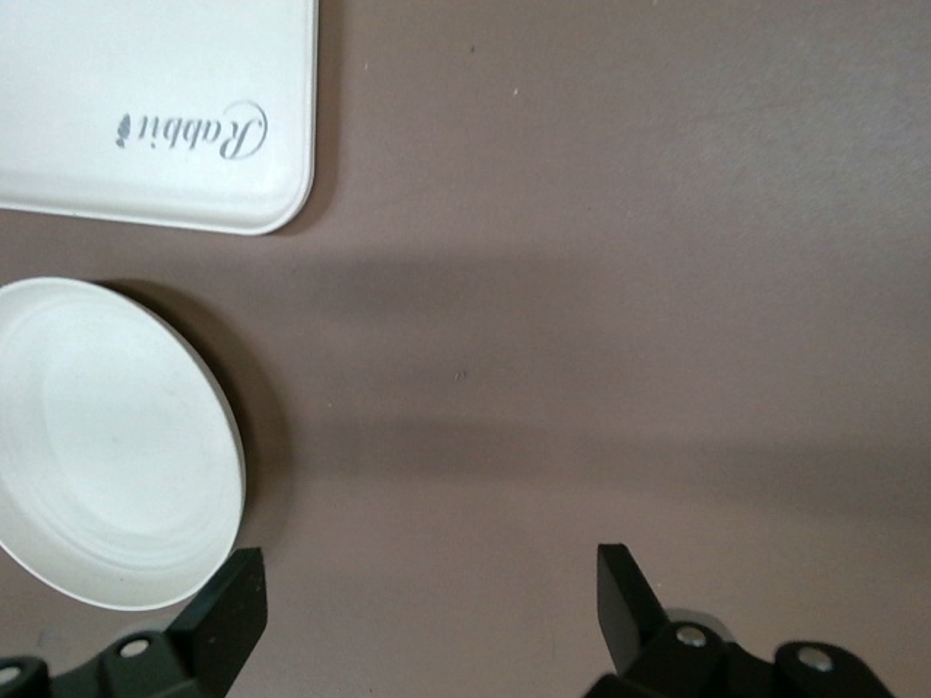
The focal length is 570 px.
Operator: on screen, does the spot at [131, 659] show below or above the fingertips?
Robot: below
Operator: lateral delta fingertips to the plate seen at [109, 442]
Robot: left: 20.2 cm
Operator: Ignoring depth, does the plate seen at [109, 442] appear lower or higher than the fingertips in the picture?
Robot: higher
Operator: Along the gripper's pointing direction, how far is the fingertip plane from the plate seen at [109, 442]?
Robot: 17.0 cm
